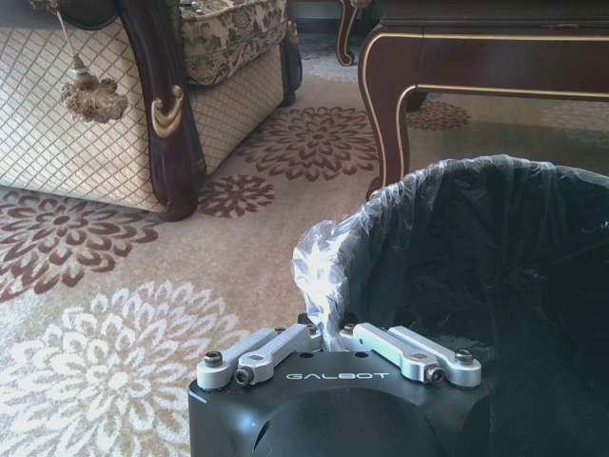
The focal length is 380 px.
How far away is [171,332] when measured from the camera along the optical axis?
69.7 cm

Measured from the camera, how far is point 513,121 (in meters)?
1.36

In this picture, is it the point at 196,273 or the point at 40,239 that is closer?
the point at 196,273

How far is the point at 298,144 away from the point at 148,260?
26.14 inches

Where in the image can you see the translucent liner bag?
[319,268]

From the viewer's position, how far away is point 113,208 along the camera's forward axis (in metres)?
1.02

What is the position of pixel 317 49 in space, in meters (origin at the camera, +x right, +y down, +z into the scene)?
(0.066, -1.136, 2.304)

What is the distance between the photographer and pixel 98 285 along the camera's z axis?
803 millimetres

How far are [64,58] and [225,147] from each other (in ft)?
1.50

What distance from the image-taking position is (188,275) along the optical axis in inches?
32.11

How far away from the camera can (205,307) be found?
2.436ft

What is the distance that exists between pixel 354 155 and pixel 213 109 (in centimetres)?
46.2

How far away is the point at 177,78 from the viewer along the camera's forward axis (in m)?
0.83

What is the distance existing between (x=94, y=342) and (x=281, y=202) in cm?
54.7

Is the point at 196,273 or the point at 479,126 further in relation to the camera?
the point at 479,126

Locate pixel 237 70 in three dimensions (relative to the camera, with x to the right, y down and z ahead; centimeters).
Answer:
(-20.2, -47.7, 109.2)

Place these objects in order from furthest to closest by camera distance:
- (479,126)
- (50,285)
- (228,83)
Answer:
(479,126), (228,83), (50,285)

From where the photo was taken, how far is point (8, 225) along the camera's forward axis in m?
0.99
